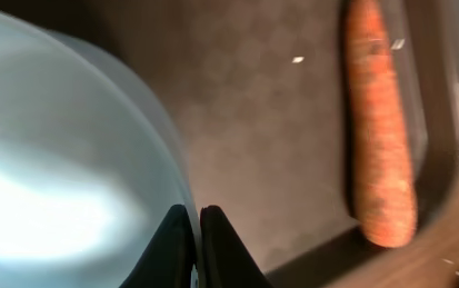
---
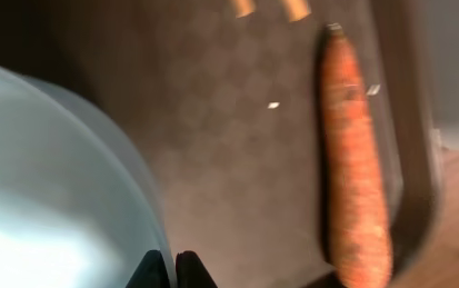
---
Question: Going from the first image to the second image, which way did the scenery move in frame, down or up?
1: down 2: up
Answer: 1

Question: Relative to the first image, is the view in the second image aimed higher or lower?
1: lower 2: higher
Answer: 2

